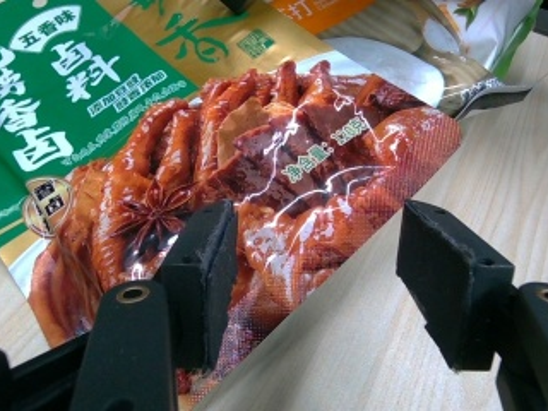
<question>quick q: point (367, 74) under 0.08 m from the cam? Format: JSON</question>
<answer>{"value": false}</answer>
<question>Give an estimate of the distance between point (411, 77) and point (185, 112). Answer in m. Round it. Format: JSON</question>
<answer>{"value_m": 0.10}</answer>
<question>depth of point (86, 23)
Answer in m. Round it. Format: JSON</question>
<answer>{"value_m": 0.19}</answer>
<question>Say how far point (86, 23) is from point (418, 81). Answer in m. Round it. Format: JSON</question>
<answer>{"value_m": 0.17}</answer>
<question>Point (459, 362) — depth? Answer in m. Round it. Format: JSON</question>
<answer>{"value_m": 0.07}</answer>
